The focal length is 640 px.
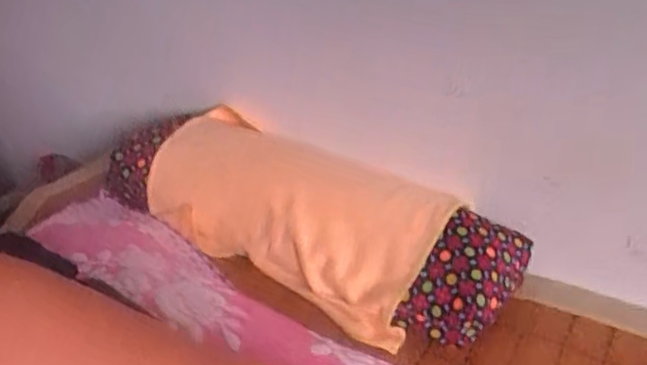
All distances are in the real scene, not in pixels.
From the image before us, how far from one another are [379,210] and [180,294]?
7.51 inches

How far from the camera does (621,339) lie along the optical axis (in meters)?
0.530

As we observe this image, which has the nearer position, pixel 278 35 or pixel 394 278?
pixel 394 278

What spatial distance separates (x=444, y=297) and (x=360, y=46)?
0.206m

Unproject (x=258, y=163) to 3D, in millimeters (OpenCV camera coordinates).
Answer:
(-64, -18, 628)

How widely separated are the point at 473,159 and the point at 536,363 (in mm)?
179

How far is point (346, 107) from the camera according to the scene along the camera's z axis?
64.4 cm

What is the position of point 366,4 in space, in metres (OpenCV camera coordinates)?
(0.027, -0.111, 0.404)

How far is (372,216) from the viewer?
1.845 ft

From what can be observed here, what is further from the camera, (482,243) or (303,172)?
(303,172)

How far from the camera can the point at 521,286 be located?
571 millimetres

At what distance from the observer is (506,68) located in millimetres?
358

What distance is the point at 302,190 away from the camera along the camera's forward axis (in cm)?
59.5

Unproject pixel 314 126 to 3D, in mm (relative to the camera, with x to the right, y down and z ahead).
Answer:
(-10, -65, 740)

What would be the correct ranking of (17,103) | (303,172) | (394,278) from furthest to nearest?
(17,103)
(303,172)
(394,278)

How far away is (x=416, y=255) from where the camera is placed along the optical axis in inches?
20.83

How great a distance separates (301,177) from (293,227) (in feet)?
0.191

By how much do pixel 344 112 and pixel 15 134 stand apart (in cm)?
59.7

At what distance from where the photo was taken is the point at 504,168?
1.831ft

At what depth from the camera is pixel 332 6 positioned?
485 millimetres

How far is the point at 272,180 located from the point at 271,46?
0.544 feet

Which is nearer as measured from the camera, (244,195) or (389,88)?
(389,88)

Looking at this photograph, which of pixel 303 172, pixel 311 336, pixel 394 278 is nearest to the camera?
pixel 311 336
